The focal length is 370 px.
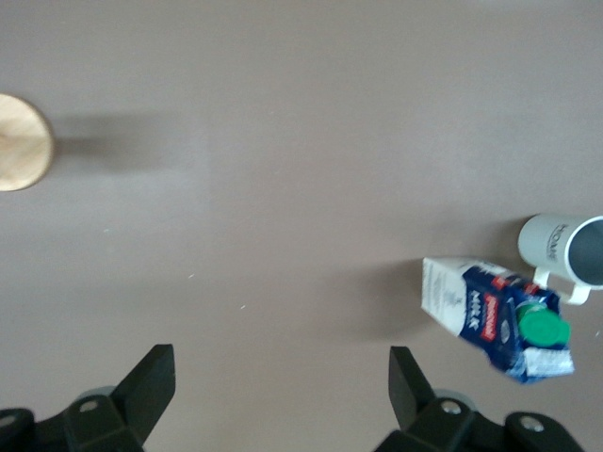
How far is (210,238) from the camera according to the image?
1.636ft

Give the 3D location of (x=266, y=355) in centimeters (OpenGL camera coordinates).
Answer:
(-5.4, -17.8, -51.7)

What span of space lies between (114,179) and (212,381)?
0.31 metres

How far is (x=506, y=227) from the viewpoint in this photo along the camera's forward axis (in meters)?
0.50

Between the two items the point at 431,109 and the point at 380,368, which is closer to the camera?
the point at 431,109

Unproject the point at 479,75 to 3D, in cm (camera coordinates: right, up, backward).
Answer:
(23.0, 20.3, -47.7)

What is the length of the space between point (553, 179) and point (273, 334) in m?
0.44

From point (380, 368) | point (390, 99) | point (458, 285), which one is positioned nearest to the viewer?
point (458, 285)

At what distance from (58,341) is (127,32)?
434 mm

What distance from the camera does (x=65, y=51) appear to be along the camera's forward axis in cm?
47.1

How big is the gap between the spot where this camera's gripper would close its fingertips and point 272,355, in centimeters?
37.3

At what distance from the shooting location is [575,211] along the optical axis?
0.50 meters

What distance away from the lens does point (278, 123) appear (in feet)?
1.58

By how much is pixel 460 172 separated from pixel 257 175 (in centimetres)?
27.3

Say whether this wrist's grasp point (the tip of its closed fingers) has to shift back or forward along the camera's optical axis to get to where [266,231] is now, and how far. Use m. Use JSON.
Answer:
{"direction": "forward", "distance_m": 0.334}

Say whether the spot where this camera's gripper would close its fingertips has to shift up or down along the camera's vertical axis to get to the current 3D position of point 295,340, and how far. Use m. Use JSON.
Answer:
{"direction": "down", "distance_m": 0.094}

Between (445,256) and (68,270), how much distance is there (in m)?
0.52

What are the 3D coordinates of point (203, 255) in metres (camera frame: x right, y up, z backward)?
(-0.138, -0.035, -0.501)

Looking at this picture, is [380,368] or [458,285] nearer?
[458,285]

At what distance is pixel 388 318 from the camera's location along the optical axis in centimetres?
51.3

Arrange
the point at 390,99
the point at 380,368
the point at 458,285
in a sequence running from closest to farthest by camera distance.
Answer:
1. the point at 458,285
2. the point at 390,99
3. the point at 380,368

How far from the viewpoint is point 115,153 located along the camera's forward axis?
486mm

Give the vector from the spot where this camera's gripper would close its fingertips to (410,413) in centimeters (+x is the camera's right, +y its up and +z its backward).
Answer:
(4.5, 0.2, 4.5)

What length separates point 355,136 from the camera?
1.592 feet

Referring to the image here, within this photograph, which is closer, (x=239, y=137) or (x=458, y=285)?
(x=458, y=285)

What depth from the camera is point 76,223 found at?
1.627ft

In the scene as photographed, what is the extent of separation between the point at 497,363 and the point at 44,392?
59.5 cm
